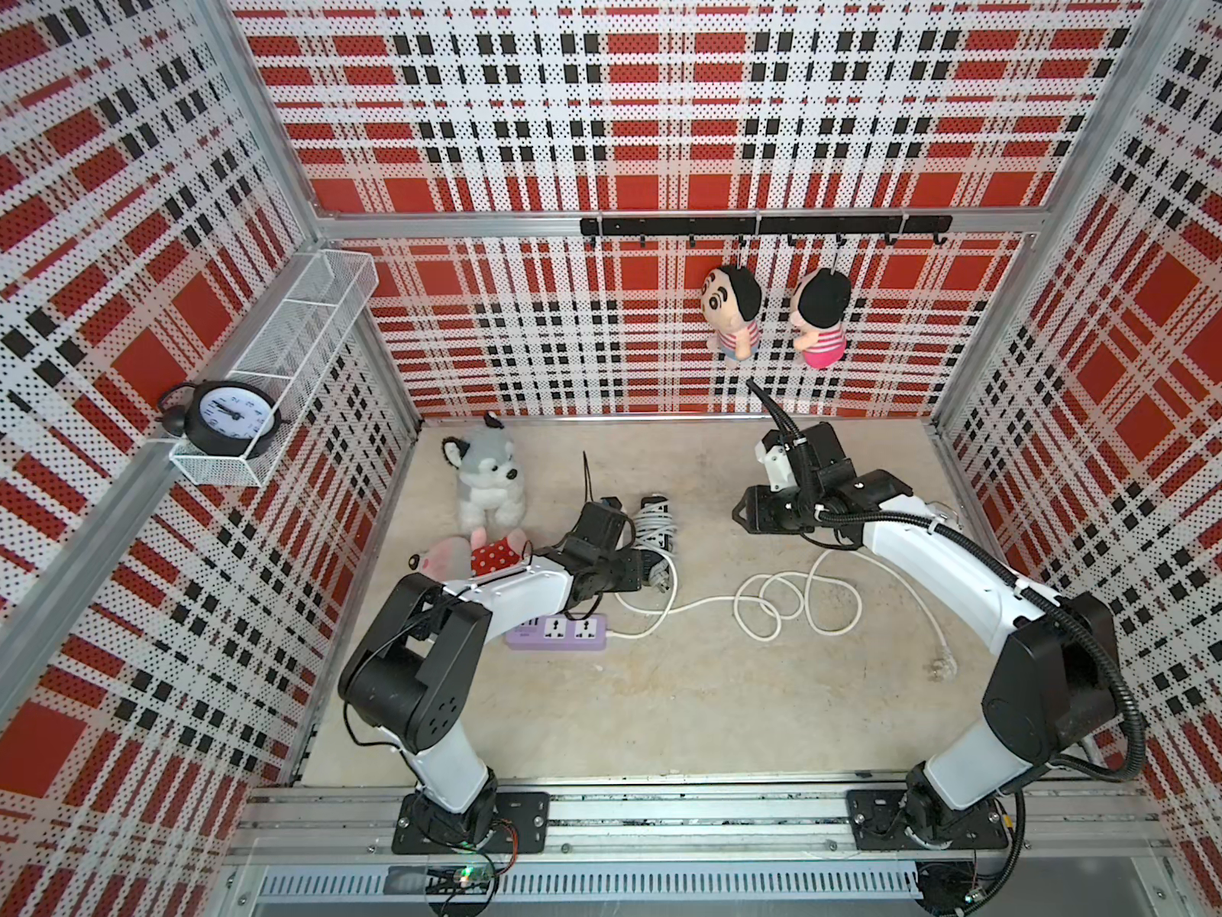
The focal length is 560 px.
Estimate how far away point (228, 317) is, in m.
0.753
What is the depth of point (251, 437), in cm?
64.6
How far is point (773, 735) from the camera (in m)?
0.827
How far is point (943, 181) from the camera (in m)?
0.880
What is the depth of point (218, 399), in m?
0.645
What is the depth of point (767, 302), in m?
1.072
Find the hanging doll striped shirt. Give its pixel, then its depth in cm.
(731, 296), 92.8 cm
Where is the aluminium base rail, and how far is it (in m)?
(776, 849), 0.737 m
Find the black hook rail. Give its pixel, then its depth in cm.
(842, 225), 89.7 cm
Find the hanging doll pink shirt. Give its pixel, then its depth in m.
(817, 325), 0.984 m
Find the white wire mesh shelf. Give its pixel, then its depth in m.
(307, 320), 0.762 m
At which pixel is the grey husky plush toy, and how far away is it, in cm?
(490, 498), 99.7 cm
